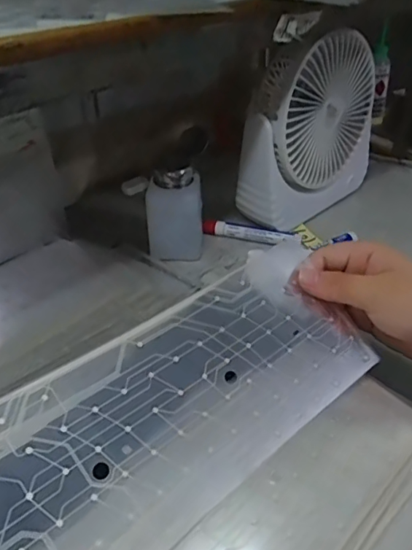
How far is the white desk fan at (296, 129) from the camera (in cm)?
53.7
